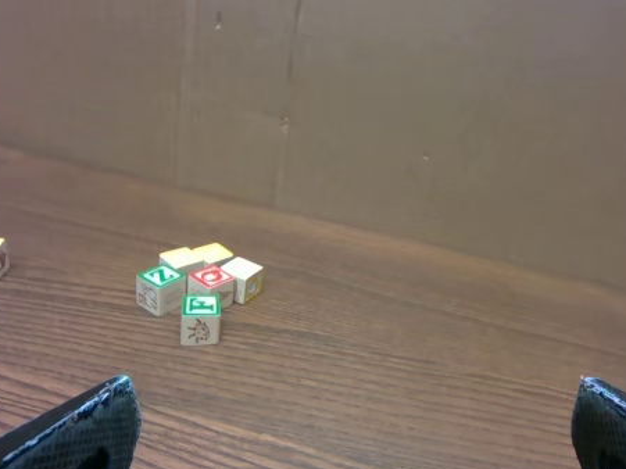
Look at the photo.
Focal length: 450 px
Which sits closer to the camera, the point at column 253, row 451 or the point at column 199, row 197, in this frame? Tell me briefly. That's the point at column 253, row 451.
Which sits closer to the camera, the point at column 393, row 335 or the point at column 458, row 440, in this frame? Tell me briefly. That's the point at column 458, row 440.
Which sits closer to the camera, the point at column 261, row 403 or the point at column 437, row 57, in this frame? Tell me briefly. That's the point at column 261, row 403.
